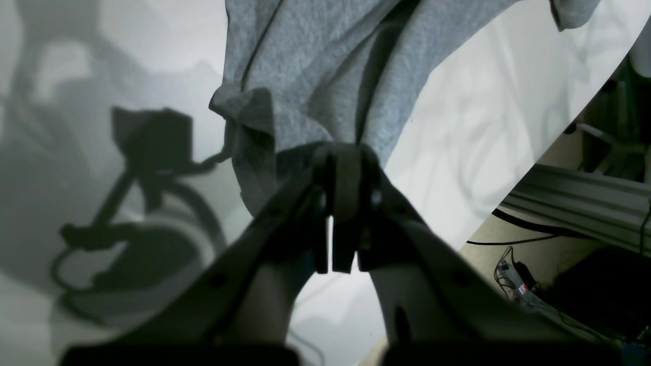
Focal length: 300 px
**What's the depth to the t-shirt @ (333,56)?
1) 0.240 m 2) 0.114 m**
1

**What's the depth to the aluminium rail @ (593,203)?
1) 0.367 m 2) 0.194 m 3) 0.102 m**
1

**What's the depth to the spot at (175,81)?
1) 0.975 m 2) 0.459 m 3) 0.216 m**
3

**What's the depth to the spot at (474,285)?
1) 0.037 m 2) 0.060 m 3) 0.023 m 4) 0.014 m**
2

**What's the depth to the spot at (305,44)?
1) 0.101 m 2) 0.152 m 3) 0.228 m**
3

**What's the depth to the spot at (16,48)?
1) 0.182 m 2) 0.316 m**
1

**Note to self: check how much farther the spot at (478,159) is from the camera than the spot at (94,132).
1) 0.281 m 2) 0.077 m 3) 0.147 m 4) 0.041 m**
3

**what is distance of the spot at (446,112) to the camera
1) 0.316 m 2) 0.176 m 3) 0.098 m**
1

